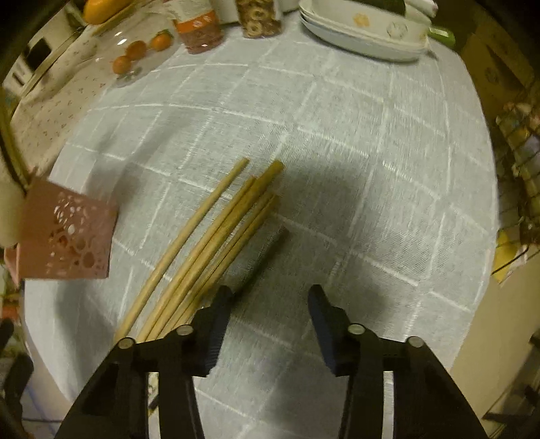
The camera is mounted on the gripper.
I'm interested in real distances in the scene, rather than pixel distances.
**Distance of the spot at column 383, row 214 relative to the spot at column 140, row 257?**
Close to 21.8 centimetres.

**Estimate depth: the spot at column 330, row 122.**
About 16.7 centimetres from the camera.

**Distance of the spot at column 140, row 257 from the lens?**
16.8 centimetres or so.

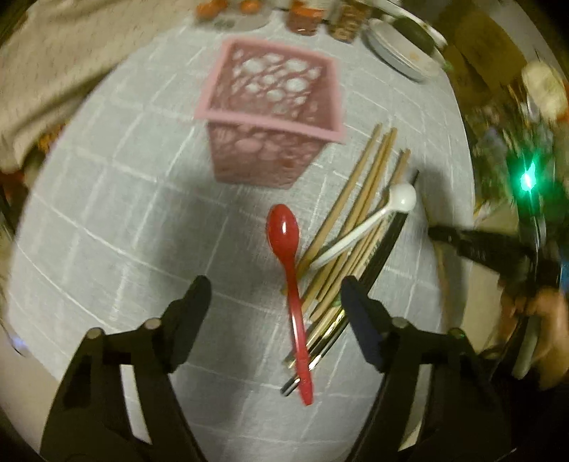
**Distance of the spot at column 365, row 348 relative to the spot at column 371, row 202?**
Close to 17.9 centimetres.

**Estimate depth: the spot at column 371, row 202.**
About 22.1 centimetres from the camera.

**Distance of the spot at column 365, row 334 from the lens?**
7.5 centimetres or so.

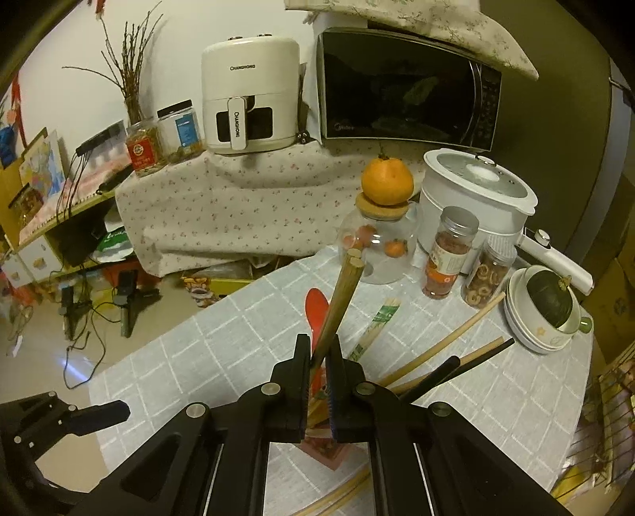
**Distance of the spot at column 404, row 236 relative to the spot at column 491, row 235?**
Close to 15.7 centimetres.

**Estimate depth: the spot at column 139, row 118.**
About 59.8 centimetres from the camera.

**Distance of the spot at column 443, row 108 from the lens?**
42.9 centimetres or so.

